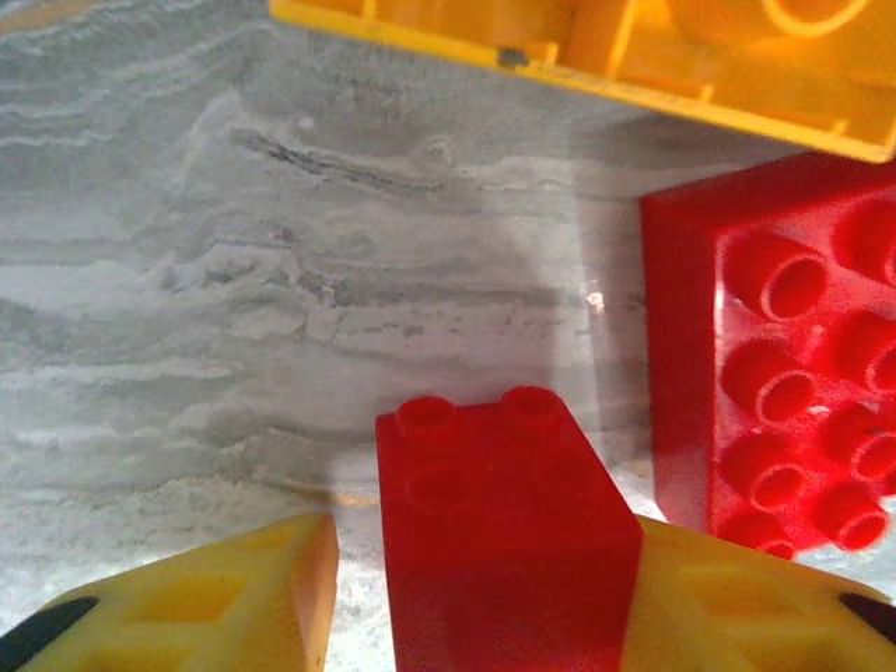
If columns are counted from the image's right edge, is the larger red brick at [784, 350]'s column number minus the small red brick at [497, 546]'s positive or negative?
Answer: Negative.
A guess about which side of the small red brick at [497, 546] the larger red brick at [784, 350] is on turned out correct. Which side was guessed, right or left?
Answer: Right.
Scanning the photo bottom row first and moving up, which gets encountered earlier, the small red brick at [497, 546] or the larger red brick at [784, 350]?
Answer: The small red brick.
